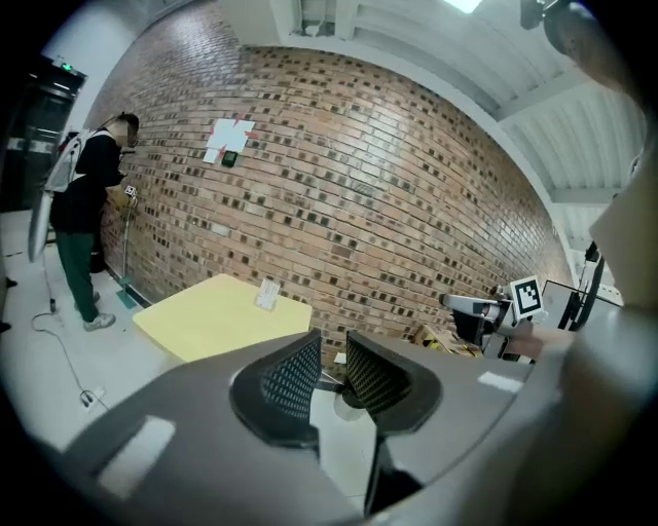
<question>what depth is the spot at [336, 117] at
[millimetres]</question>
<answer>I'd say 720 millimetres.</answer>
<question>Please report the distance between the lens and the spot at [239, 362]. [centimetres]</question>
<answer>That's 6.1 centimetres.</answer>
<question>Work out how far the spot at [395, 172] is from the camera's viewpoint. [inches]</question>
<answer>Close to 31.2 inches.</answer>
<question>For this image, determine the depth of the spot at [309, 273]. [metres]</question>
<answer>That's 0.891 metres.</answer>
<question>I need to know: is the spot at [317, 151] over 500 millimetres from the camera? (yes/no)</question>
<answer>Yes</answer>
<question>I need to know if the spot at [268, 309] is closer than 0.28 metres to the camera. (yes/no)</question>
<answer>No</answer>
